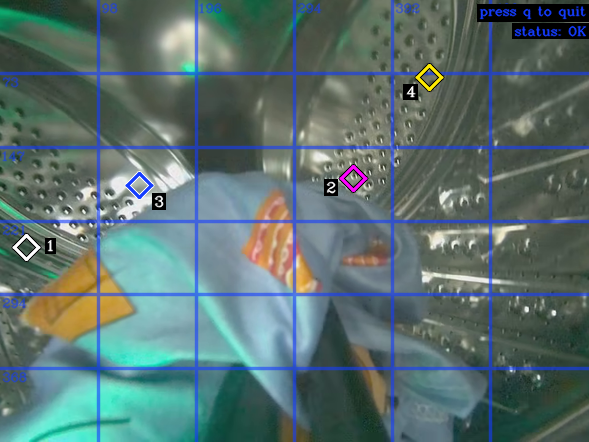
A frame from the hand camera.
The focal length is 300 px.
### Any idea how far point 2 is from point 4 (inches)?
Approx. 4.6 inches

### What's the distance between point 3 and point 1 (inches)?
Approx. 5.2 inches

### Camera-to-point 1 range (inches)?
Approx. 11.5 inches

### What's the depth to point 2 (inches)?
Approx. 12.4 inches

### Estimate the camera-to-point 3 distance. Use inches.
Approx. 11.1 inches

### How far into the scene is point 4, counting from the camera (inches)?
Approx. 10.8 inches

